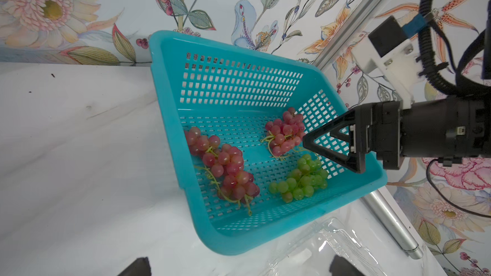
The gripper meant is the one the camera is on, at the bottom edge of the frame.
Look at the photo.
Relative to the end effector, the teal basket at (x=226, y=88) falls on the left.
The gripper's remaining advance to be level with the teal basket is 0.29 m.
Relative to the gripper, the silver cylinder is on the right.
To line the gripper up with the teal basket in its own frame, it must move 0.05 m up.
